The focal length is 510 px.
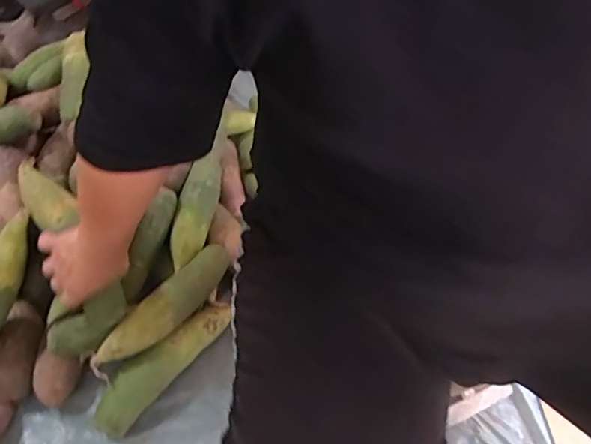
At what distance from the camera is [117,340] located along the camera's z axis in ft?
2.05

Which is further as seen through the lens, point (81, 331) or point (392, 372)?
point (81, 331)

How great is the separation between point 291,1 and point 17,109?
0.69m

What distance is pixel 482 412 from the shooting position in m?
0.67

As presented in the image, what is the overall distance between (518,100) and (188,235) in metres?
0.57

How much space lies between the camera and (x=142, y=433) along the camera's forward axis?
0.66 m

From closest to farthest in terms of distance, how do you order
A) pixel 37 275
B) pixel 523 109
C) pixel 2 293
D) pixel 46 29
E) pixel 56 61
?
pixel 523 109
pixel 2 293
pixel 37 275
pixel 56 61
pixel 46 29

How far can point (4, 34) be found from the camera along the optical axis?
1.20 metres

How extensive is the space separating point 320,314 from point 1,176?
0.57 m

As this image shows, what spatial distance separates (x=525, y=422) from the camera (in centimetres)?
66.9

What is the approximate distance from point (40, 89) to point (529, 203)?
2.639 feet

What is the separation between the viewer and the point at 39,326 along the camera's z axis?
70.5 cm

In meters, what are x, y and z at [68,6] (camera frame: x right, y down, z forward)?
(-0.589, -0.559, 1.312)

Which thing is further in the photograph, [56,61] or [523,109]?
[56,61]

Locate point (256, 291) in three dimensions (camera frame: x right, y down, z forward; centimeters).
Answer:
(-3.1, 5.5, 39.7)

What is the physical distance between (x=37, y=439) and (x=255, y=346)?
1.524 feet

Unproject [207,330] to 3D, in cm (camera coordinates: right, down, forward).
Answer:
(-12.3, 15.0, 70.0)

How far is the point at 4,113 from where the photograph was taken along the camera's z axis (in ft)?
2.46

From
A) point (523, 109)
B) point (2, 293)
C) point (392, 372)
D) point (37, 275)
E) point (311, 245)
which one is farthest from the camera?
point (37, 275)

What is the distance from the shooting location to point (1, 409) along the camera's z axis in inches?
25.35

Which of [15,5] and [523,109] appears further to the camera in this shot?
[15,5]

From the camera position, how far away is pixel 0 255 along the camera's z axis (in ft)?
2.08

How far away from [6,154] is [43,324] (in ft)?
0.82
